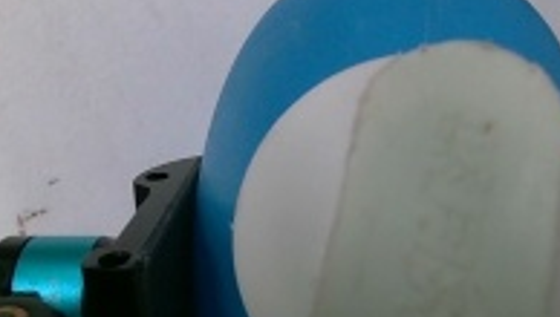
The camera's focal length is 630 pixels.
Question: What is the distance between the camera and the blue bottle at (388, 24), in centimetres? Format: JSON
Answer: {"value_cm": 8.2}

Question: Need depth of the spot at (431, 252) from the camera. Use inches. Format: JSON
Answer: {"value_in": 2.5}

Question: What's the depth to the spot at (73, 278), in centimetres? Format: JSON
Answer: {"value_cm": 8.3}

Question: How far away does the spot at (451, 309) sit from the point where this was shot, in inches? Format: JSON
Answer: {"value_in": 2.5}

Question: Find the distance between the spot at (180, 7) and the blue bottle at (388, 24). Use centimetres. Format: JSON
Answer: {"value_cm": 18.0}

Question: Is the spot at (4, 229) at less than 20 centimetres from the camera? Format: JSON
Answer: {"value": false}

